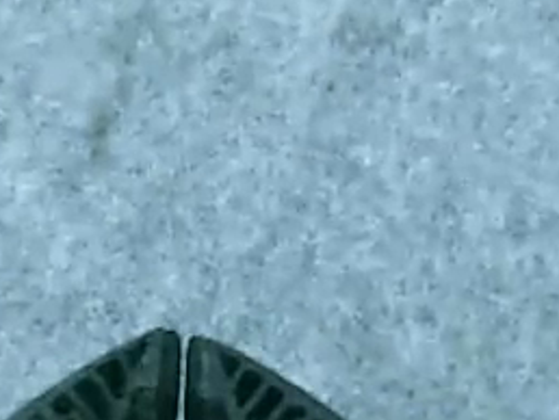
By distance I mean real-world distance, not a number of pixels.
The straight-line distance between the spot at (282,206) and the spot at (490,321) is 3.4 cm.
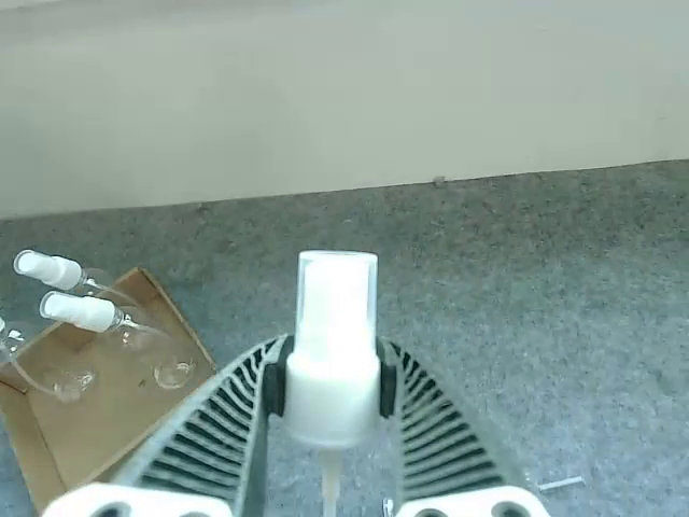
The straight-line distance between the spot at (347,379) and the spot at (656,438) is 33.4 cm.
